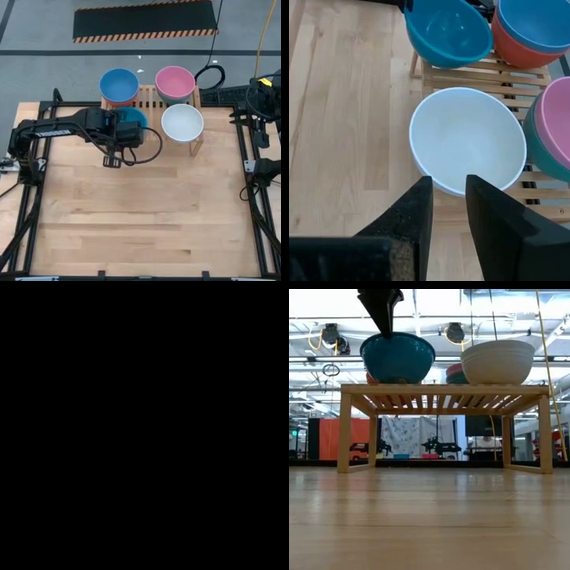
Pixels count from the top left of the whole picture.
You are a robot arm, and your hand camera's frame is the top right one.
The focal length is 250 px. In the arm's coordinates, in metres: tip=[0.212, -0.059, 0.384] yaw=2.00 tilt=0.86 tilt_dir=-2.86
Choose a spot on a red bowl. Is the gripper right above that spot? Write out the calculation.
Red bowl: at (521, 51)
Going straight down, the gripper lands at: (393, 253)
Gap right in the image: about 0.177 m
Gap up in the image: about 0.291 m
Image right, in the arm's axes = (cos(yaw), sin(yaw)) = (cos(2.00), sin(2.00)) = (-0.416, 0.909)
Image up, in the arm's axes = (-sin(yaw), cos(yaw)) = (-0.909, -0.416)
Move = gap right * image right + gap up * image up = 0.177 * (-0.416, 0.909) + 0.291 * (-0.909, -0.416) = (-0.338, 0.040) m
Target = tip + move = (0.212, -0.059) + (-0.338, 0.040) = (-0.126, -0.019) m
Length of the move = sqrt((-0.338)^2 + 0.040^2) = 0.340 m
Lined up (within 0.02 m)? 0.340 >= 0.02, so no
